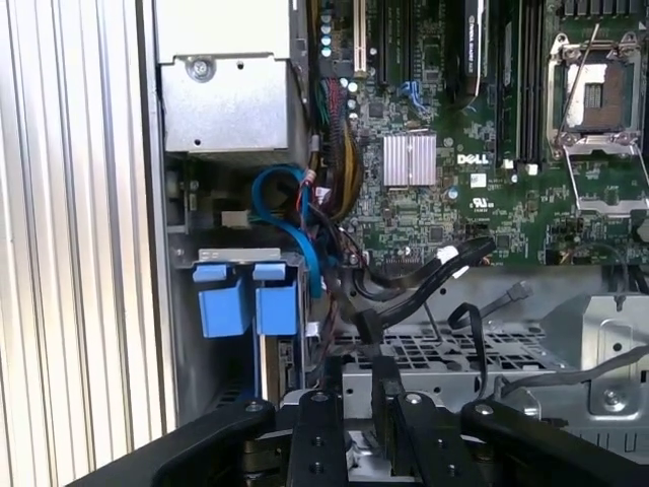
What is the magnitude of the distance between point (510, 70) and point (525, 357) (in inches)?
8.70

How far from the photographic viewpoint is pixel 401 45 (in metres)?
0.328

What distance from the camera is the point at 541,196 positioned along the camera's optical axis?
340mm

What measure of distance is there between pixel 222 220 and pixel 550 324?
10.17 inches

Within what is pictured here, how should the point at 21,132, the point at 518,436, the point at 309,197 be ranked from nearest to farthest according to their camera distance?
the point at 518,436 → the point at 309,197 → the point at 21,132

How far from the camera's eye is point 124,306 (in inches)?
14.92

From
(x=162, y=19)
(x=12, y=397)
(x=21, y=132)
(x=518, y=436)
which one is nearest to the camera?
(x=518, y=436)

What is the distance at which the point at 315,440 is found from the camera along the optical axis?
0.302 feet

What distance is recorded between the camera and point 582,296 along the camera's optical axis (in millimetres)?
275

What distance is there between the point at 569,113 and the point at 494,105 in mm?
62

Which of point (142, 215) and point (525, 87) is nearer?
point (525, 87)

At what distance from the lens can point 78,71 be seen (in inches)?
14.10

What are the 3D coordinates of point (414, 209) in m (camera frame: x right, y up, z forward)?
(0.076, 0.033, 0.343)

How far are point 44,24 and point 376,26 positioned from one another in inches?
11.62

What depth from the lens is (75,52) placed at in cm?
35.7

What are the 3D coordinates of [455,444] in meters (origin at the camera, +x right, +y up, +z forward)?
(0.029, -0.043, 0.087)

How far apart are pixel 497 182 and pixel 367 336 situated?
0.769 ft

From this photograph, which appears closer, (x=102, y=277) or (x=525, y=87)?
(x=525, y=87)

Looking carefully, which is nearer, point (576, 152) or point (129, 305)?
point (576, 152)

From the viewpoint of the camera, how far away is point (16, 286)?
37.7 cm

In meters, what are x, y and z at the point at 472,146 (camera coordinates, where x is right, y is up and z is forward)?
(0.123, 0.086, 0.336)

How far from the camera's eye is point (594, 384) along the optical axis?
273 millimetres

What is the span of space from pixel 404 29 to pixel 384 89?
0.050m
